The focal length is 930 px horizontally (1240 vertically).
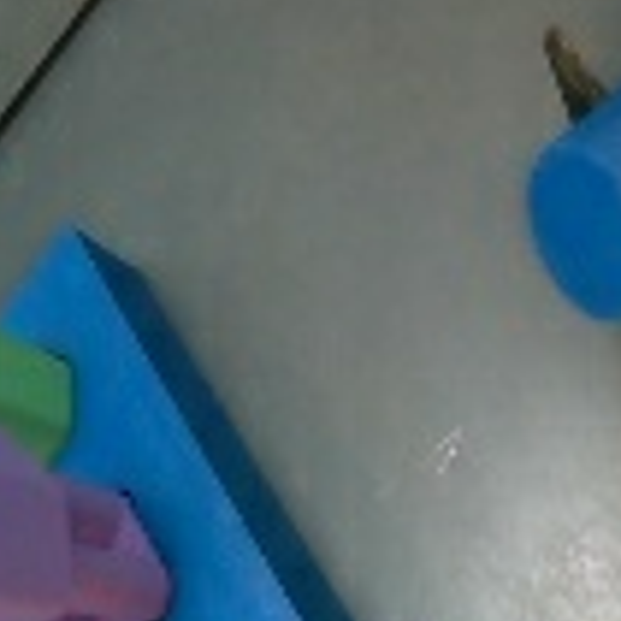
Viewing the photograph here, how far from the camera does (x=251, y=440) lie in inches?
15.82

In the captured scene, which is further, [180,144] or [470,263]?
[180,144]

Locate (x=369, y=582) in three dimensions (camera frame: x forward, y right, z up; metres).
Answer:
(0.365, 0.024, -0.077)

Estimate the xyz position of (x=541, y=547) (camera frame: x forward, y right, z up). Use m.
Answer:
(0.339, 0.084, -0.064)

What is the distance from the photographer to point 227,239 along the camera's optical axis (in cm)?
43.0

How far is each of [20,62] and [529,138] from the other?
0.900 feet

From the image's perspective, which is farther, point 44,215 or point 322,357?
point 44,215

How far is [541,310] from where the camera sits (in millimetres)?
356

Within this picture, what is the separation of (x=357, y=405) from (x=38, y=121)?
22.4 cm

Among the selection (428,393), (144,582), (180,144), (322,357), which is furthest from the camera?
(180,144)

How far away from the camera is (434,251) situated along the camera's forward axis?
1.253 ft

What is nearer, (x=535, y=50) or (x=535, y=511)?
(x=535, y=511)

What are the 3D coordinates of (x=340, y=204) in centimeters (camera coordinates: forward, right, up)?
(40.7, 1.3, 3.5)

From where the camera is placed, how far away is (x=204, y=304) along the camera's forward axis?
42.7 cm

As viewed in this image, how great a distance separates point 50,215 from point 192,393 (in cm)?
13.6

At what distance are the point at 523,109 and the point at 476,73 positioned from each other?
26 millimetres

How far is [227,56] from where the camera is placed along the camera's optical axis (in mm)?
453

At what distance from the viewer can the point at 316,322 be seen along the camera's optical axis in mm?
400

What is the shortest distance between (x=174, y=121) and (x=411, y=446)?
0.177 meters

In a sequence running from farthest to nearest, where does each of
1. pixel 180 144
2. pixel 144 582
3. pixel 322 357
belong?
1. pixel 180 144
2. pixel 322 357
3. pixel 144 582

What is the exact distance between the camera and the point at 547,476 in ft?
1.124

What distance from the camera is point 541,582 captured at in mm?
336

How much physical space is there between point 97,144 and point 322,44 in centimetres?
12.4
